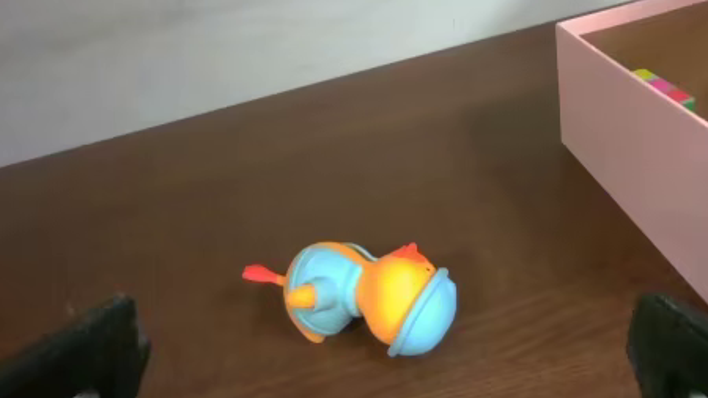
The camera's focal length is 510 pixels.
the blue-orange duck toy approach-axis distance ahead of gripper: 14.3cm.
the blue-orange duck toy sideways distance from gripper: Left 2.6cm.
